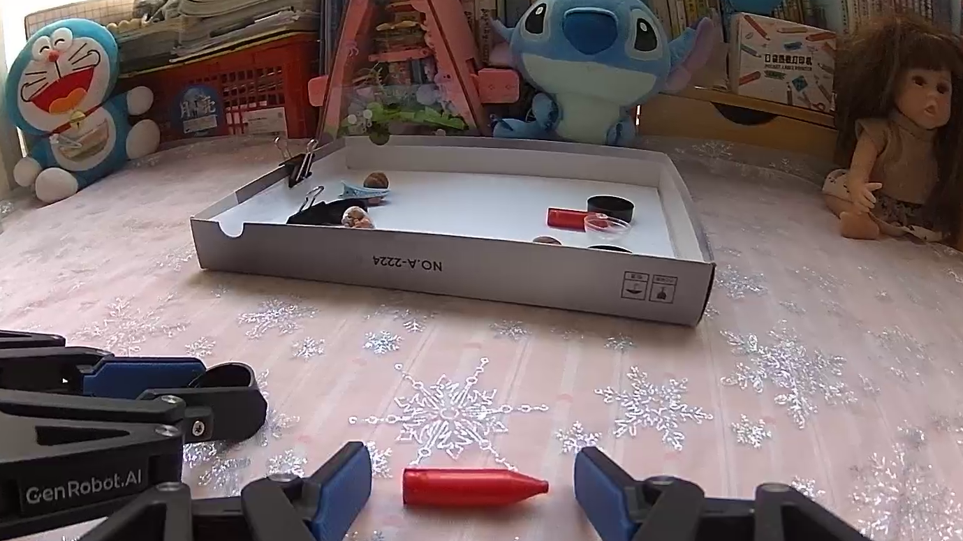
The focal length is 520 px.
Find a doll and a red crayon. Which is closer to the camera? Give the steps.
Doll: at (889, 158), depth ≈ 36.4 cm
Red crayon: at (423, 486), depth ≈ 15.5 cm
Compare the depths: 15.5 < 36.4
Closer to the camera: red crayon
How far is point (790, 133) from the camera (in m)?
0.464
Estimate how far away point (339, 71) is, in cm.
45.2
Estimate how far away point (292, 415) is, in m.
0.193
